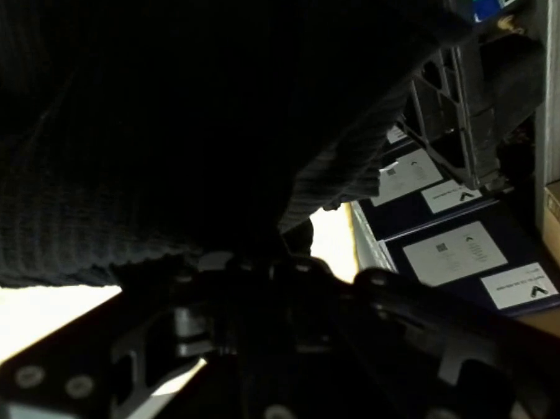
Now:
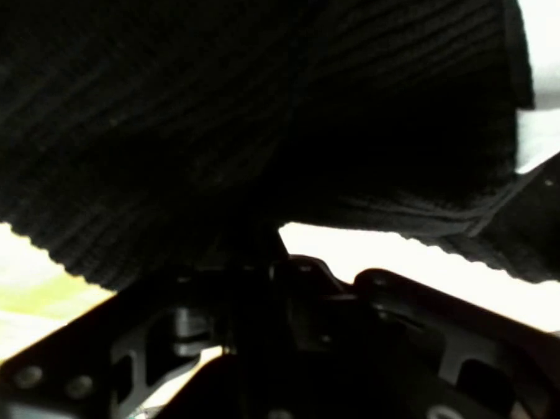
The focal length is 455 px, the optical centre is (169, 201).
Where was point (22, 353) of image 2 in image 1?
on the gripper
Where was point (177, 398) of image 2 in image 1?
on the gripper
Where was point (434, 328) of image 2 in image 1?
on the gripper
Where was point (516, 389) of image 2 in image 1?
on the gripper
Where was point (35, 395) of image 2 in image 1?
on the gripper
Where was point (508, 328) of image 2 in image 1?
on the gripper
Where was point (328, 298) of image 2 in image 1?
on the gripper
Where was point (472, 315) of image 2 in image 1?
on the gripper
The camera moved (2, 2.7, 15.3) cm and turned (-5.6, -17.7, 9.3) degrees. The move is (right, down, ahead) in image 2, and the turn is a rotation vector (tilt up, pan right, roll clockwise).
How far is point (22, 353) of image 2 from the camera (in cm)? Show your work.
Same point in image 1: it moves with the camera, so can't triangulate
Depth ≈ 9.2 cm
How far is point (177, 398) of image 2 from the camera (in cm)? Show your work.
Same point in image 1: it moves with the camera, so can't triangulate
Depth ≈ 8.4 cm
